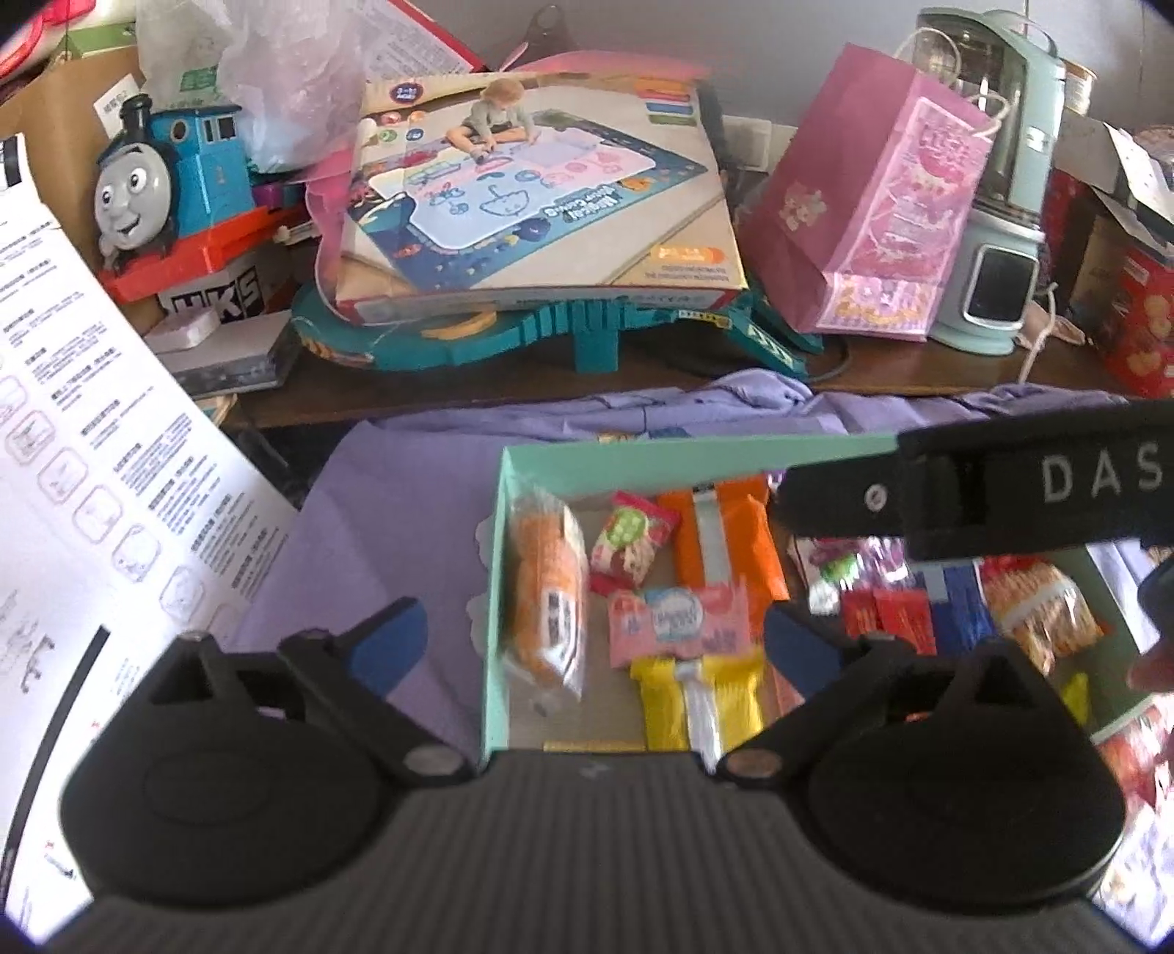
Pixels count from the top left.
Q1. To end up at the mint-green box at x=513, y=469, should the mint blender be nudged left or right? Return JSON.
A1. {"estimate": "left"}

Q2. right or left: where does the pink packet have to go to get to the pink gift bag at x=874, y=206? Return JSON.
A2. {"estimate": "right"}

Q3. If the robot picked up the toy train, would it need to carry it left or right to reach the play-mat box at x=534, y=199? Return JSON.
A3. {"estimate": "right"}

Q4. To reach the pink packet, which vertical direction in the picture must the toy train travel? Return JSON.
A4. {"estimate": "down"}

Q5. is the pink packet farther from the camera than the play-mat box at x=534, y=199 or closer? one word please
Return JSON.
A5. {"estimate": "closer"}

